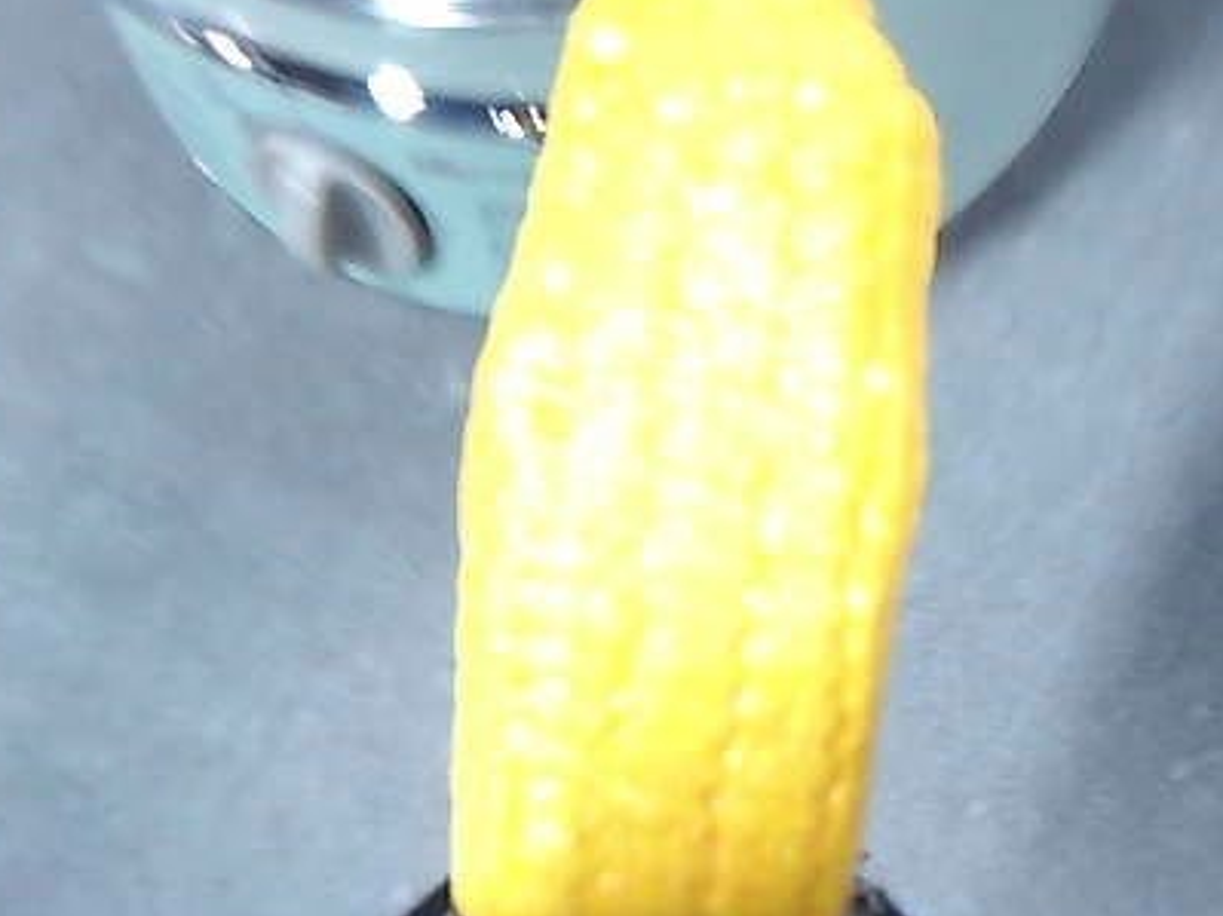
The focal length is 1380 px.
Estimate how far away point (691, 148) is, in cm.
10.8
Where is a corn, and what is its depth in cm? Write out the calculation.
Position in the image: (694, 430)
Edge pixels: (457, 625), (880, 675)
Apparent span = sqrt((880 - 457)^2 + (675 - 625)^2) = 426 px
Physical span ≈ 3.5 cm
Distance = focal length * physical span / apparent span = 1380 * 3.5 / 426 = 11.3 cm
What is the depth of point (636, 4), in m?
0.11
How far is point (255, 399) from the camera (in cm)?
37.6
